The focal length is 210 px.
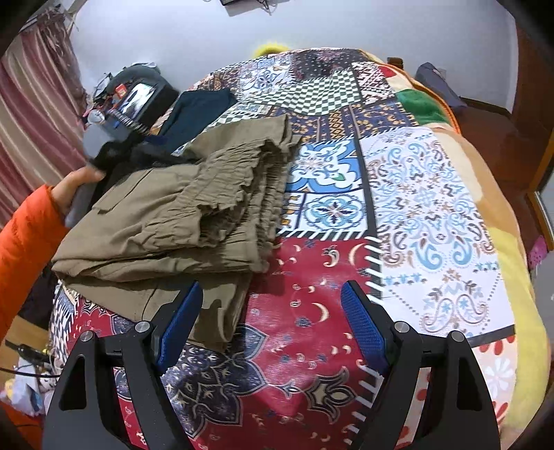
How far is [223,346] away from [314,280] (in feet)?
0.263

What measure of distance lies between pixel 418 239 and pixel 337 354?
0.103 meters

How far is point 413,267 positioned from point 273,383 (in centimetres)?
12.0

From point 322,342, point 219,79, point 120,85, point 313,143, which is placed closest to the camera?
point 322,342

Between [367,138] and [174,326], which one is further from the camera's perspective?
[367,138]

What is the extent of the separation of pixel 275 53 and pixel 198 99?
1.011 metres

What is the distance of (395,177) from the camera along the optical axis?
192mm

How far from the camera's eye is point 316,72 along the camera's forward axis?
49.3cm

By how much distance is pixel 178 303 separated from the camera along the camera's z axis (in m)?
0.089

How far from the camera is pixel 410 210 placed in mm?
161

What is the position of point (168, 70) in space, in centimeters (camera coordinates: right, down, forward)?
(-83.0, -128.9, 123.3)

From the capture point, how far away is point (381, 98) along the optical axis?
305mm

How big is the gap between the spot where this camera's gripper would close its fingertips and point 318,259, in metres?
0.055

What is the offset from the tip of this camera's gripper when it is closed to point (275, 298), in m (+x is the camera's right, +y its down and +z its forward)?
(0.002, 0.012, 0.017)

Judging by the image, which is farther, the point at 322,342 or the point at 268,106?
the point at 268,106

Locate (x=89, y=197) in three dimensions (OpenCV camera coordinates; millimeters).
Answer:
(-213, -37, 183)

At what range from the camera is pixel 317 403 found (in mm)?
91

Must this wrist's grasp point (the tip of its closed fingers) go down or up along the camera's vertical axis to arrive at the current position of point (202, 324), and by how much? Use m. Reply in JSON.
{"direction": "down", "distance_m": 0.025}

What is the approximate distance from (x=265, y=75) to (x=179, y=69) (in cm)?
122.4

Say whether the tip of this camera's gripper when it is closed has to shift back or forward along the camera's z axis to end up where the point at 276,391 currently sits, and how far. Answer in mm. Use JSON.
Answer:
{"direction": "back", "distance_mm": 28}

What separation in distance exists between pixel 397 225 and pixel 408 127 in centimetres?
17.0

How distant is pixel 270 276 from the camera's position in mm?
160

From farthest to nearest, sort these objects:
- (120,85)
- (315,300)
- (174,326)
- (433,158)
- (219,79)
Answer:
(120,85)
(219,79)
(433,158)
(315,300)
(174,326)

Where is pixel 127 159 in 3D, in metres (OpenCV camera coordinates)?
(-0.155, -0.075, 0.185)

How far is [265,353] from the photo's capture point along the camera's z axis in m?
0.120

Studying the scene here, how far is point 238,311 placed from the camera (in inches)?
5.24
